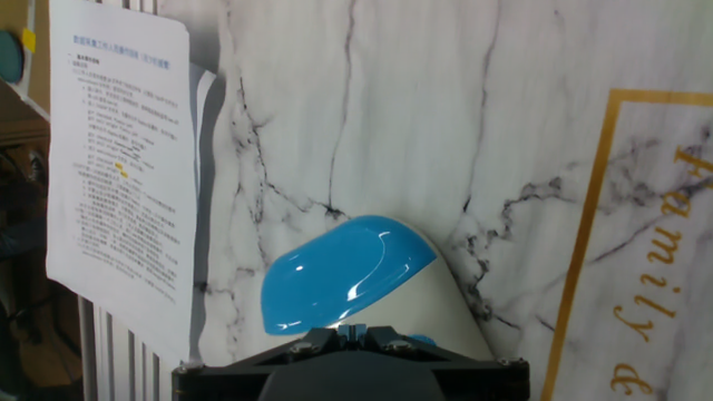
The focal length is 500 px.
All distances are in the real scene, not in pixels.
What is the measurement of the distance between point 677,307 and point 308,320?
202mm

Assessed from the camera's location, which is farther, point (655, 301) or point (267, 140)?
point (267, 140)

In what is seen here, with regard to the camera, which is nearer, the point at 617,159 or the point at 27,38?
the point at 617,159

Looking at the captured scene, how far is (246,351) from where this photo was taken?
0.419 m

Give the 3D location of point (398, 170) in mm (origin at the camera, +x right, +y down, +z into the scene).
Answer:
(23, -15, 301)

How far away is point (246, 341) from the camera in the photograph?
416 mm

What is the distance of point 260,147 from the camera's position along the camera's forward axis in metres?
0.361

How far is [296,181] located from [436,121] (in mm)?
114

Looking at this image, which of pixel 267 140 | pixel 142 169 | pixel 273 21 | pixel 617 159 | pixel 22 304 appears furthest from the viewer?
pixel 22 304

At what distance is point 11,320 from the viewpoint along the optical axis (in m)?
1.908

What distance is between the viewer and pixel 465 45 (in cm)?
26.3

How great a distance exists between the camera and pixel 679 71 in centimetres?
21.3

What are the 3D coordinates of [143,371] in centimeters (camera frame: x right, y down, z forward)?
(-22.6, 18.3, 52.7)

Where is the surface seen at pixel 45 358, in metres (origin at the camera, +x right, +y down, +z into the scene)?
(-1.581, 0.815, 2.535)

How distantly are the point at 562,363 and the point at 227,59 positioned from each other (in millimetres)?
289

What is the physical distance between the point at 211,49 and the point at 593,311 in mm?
301

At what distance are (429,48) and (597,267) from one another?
142mm

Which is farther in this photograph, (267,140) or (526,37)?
(267,140)

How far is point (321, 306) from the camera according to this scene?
0.315 metres

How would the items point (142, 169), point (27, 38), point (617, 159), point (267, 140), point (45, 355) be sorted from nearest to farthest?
point (617, 159) < point (267, 140) < point (142, 169) < point (27, 38) < point (45, 355)

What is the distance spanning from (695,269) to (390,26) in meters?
0.194

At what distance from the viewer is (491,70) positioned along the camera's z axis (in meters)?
0.258

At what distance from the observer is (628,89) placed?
225 mm
